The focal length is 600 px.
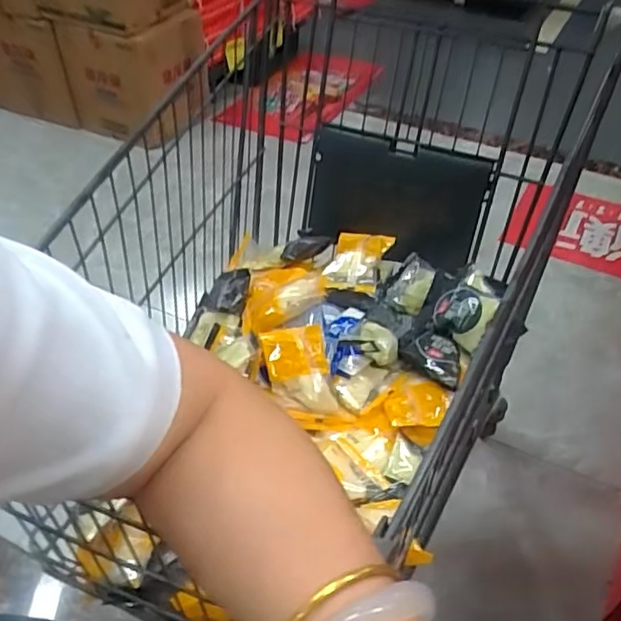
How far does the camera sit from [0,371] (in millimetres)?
208

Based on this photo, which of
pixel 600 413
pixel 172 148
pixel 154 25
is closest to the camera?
pixel 172 148

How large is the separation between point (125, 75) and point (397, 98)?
87.2cm

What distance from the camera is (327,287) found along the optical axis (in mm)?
723

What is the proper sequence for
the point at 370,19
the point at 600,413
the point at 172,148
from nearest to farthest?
the point at 172,148 → the point at 600,413 → the point at 370,19

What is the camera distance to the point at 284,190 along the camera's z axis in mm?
1841

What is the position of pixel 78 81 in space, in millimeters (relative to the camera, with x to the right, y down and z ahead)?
(-645, -637, 1728)

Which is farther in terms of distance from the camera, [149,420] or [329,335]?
[329,335]

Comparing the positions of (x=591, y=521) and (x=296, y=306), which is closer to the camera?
(x=296, y=306)

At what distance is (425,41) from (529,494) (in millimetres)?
1404

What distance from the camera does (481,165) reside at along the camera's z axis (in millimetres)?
711

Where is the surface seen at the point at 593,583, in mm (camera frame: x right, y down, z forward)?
(479, 463, 979)

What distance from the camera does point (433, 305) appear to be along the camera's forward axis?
0.714 meters

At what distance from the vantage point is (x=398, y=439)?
595 millimetres

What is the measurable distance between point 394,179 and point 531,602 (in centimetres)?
73.9

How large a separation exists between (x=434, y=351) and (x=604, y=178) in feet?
4.782

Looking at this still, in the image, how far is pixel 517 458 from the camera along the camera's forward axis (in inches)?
45.10

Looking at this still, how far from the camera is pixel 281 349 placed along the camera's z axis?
2.119 ft

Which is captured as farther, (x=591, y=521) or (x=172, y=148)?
(x=591, y=521)

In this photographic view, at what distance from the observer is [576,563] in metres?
1.004

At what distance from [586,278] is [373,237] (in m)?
0.971

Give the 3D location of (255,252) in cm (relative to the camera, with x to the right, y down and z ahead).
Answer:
(-7.3, -7.7, 80.4)

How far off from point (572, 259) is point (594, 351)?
360 millimetres
